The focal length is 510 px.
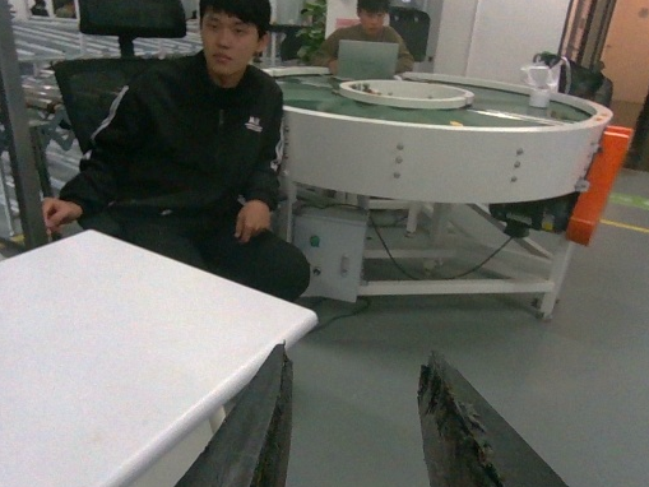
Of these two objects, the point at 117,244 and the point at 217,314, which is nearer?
the point at 217,314

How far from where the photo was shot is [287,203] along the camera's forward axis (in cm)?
174.5

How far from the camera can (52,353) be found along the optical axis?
1.928 ft

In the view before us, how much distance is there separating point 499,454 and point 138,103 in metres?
1.472

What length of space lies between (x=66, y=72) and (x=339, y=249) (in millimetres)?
1015

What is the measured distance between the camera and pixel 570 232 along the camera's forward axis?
187.6 centimetres

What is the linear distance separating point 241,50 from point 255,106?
177 millimetres

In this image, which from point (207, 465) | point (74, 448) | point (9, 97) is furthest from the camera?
point (9, 97)

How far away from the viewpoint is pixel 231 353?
0.603 m

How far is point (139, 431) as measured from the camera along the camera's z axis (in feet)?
1.579

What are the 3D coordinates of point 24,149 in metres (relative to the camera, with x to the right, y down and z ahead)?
(-0.657, -0.205, 1.099)

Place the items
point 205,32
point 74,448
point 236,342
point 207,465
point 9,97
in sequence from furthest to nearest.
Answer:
1. point 205,32
2. point 9,97
3. point 236,342
4. point 74,448
5. point 207,465

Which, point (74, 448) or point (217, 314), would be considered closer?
point (74, 448)

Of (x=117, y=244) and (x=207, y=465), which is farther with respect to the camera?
(x=117, y=244)

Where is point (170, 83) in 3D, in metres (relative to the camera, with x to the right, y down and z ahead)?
(-0.428, -0.443, 1.405)

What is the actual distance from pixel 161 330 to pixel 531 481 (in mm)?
623

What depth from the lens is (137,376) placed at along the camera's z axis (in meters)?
0.557

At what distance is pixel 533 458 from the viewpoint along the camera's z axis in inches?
2.81

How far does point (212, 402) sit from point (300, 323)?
0.179 metres

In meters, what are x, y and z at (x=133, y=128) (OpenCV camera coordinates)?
(-0.524, -0.315, 1.384)

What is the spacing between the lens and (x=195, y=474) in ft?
0.223

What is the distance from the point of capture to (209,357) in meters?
0.596

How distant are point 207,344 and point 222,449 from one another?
56.9 cm
